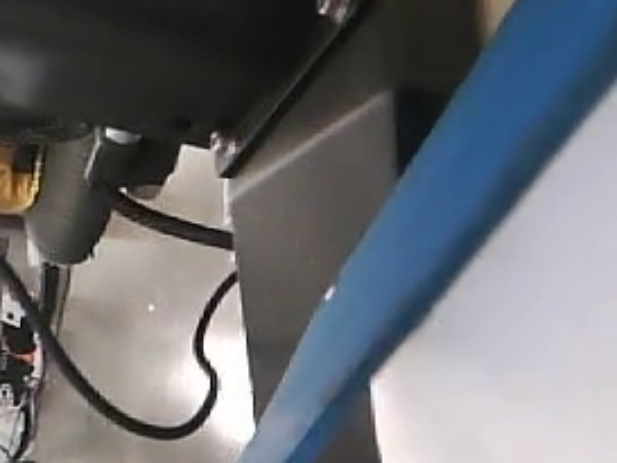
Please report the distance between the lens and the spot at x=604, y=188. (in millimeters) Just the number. 224
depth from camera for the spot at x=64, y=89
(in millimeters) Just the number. 311
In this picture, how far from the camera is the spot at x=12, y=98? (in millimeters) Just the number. 318
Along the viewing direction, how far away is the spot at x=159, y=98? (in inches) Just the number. 12.4
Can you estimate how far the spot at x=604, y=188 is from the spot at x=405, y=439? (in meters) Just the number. 0.089
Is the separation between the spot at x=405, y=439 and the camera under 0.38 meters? yes
